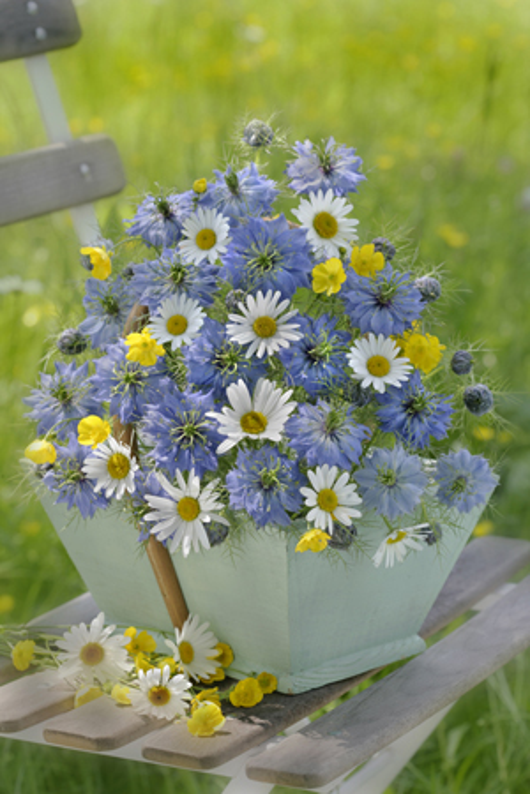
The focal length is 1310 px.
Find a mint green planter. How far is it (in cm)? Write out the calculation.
Location: (276, 593)
Endpoints: (78, 569), (428, 611)
Apparent span = √((428 − 78)² + (611 − 569)²) = 353 px
Physical span ≈ 19.8 cm
Distance = focal length × physical span ÷ apparent span = 1310 × 19.8 ÷ 353 = 73.5 cm
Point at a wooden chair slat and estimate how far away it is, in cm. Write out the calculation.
Location: (99, 727)
Endpoints: (45, 731), (165, 722)
Apparent span = √((165 − 45)² + (731 − 722)²) = 120 px
Physical span ≈ 6.5 cm
Distance = focal length × physical span ÷ apparent span = 1310 × 6.5 ÷ 120 = 71.0 cm
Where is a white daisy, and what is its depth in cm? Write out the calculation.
Location: (253, 413)
Endpoints: (218, 429), (292, 392)
Apparent span = √((292 − 218)² + (429 − 392)²) = 83 px
Physical span ≈ 4.2 cm
Distance = focal length × physical span ÷ apparent span = 1310 × 4.2 ÷ 83 = 66.3 cm
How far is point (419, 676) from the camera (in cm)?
76.2
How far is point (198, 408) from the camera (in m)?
0.670
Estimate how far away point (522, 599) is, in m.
0.865
